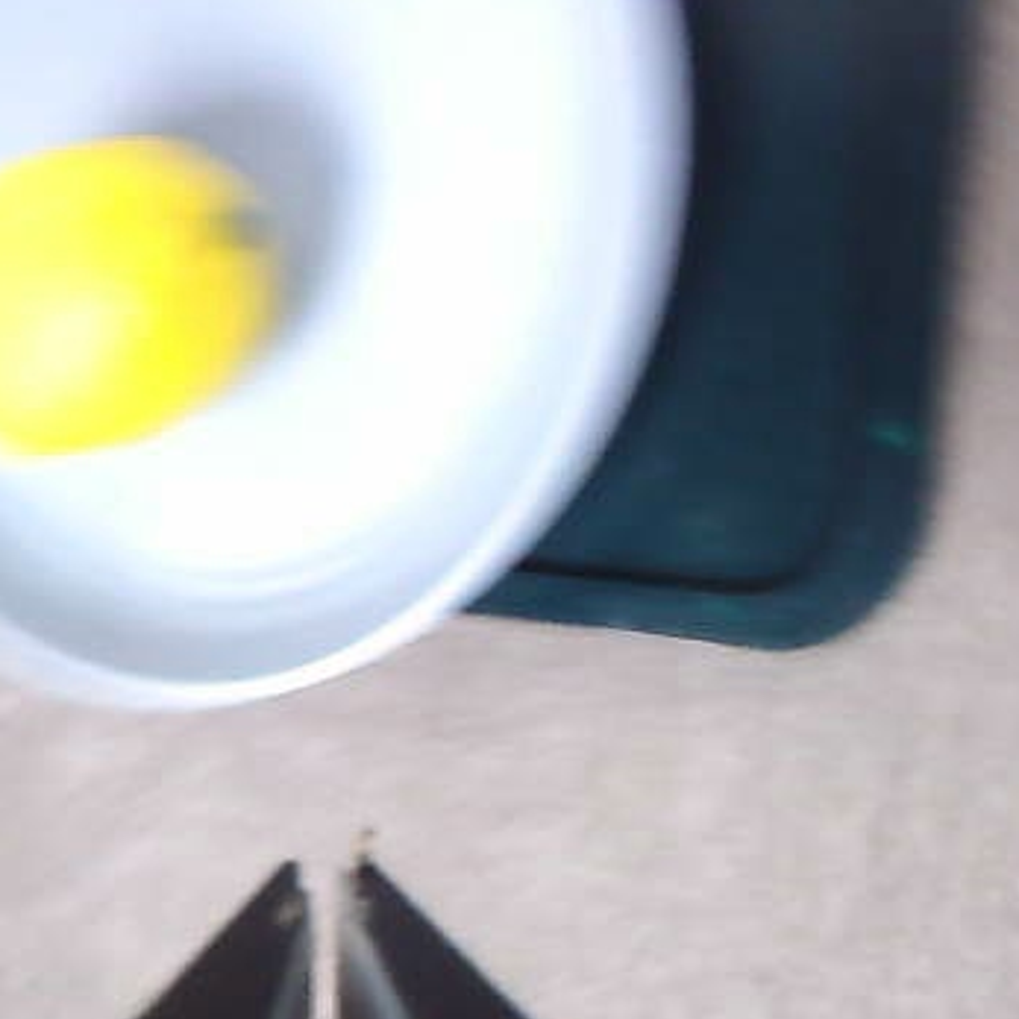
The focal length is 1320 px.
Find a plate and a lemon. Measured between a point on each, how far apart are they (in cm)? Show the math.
Plate: pixel (509, 292), depth ≈ 23.3 cm
Lemon: pixel (74, 292), depth ≈ 22.0 cm
Difference in the image plane ≈ 7.4 cm
Depth difference = 23.3 - 22.0 = 1.3 cm
Straight-line distance = √(difference in the image plane² + depth difference²) = √(7.4² + 1.3²) = 7.5 cm
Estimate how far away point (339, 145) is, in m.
0.25
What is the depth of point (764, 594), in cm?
22.9
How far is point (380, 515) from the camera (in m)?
0.25
